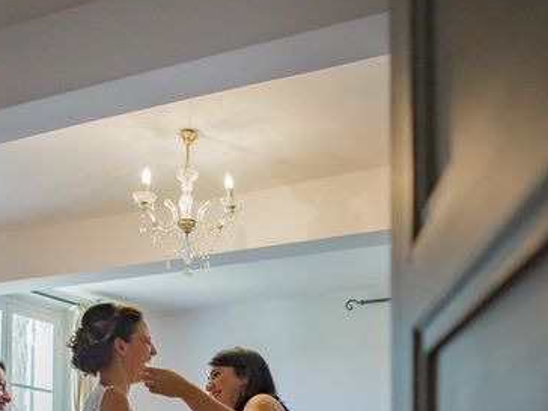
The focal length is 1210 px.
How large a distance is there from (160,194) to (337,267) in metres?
1.52

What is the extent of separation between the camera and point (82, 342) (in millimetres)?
2891

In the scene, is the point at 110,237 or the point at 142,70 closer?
the point at 142,70

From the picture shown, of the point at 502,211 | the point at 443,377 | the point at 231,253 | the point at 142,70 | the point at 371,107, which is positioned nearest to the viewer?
the point at 502,211

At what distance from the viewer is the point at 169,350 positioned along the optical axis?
7911mm

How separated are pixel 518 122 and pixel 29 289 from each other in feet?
18.9

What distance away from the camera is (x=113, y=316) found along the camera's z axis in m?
2.90

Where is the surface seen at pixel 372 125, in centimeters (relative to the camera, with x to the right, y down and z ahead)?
(36, -29, 439)

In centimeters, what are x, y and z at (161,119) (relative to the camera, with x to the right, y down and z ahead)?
(-40, -31, 434)

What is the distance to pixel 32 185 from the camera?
5151 millimetres

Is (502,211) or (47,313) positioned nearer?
(502,211)

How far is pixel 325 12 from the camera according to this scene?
2740mm

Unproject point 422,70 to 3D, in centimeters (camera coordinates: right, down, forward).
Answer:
(9, -9, 76)

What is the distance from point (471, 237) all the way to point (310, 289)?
6.70 meters

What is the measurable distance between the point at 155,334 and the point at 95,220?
247cm

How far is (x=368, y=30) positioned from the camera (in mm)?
2741

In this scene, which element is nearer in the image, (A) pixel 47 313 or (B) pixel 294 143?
(B) pixel 294 143

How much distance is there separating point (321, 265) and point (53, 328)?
6.15ft

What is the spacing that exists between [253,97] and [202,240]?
1.39 meters

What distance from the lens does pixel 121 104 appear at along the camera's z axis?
3.27 meters

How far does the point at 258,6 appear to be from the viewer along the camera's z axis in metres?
2.87

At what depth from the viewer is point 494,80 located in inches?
20.4

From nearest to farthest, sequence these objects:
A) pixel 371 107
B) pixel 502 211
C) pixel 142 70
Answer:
pixel 502 211, pixel 142 70, pixel 371 107
